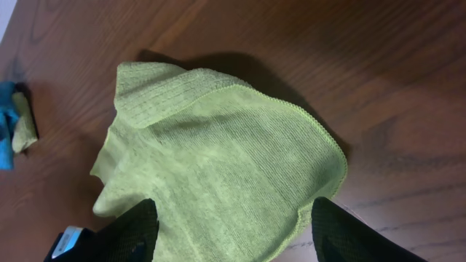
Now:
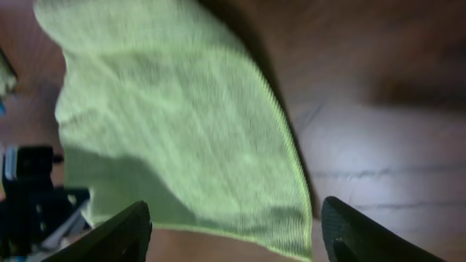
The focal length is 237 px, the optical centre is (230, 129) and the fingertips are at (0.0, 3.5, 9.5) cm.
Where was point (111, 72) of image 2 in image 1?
[155, 141]
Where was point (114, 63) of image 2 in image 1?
[157, 130]
